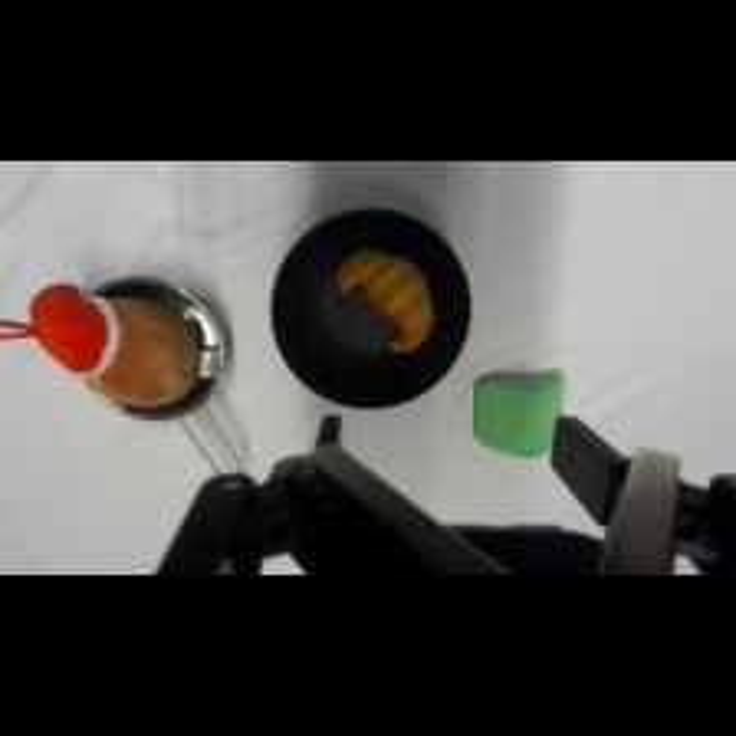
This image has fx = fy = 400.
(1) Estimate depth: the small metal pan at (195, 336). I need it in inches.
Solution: The small metal pan at (195, 336) has a depth from the camera of 15.5 in.
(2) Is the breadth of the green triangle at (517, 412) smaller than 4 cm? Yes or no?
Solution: No
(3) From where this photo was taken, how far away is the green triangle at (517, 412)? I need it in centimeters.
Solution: The green triangle at (517, 412) is at a depth of 41.0 cm.
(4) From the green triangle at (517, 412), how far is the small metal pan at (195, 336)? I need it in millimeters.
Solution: Measured point to point, the green triangle at (517, 412) and the small metal pan at (195, 336) are 334 mm apart.
